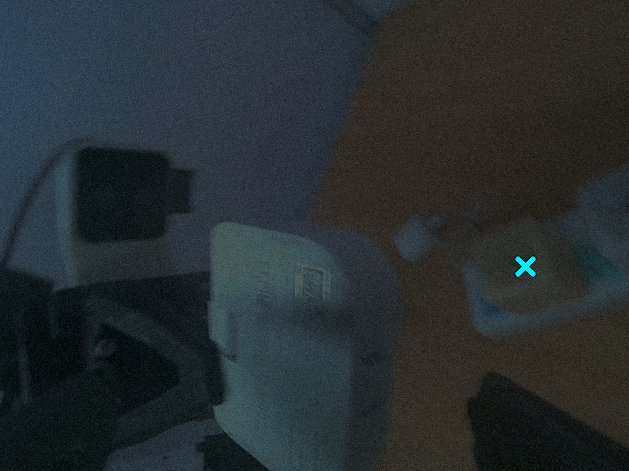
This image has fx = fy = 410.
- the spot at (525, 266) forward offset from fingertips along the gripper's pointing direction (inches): 8
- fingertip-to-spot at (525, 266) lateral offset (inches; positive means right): +7
